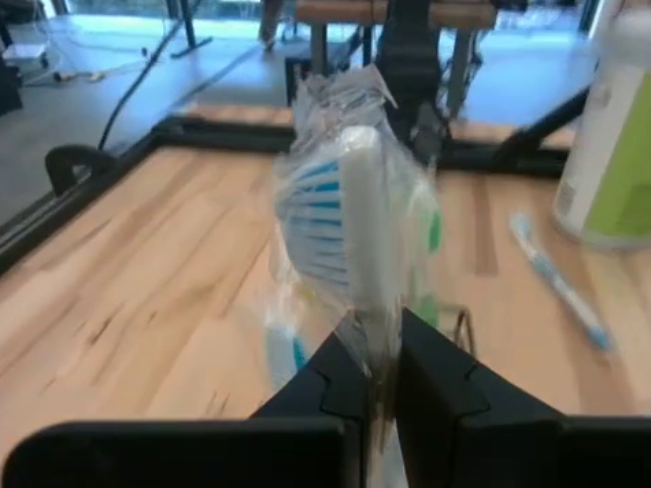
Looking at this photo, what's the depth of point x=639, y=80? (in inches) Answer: 14.6 in or so.
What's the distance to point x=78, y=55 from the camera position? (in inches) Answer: The camera is 169.3 in from point x=78, y=55.
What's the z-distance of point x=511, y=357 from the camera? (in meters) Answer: I'd say 0.356 m.
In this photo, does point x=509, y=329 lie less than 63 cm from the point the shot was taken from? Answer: yes
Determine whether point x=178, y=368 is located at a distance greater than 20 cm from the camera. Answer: yes
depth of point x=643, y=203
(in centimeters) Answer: Around 42.5 cm.
